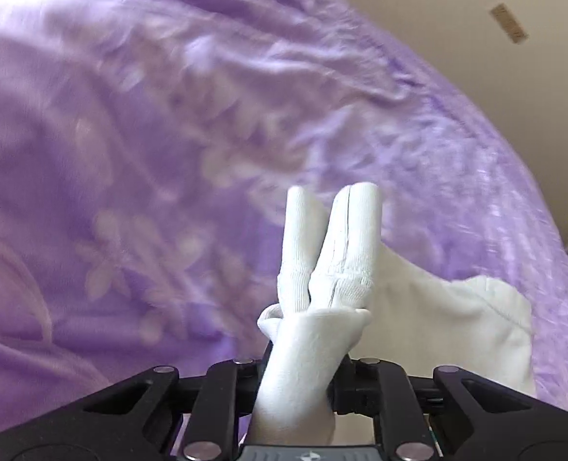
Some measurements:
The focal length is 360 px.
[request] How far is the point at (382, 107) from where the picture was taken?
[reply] 56.6 centimetres.
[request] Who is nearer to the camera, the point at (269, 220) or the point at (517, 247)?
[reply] The point at (269, 220).
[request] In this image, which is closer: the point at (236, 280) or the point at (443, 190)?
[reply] The point at (236, 280).
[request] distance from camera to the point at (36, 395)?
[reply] 12.5 centimetres.
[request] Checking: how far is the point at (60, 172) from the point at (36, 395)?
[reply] 11.8 centimetres.
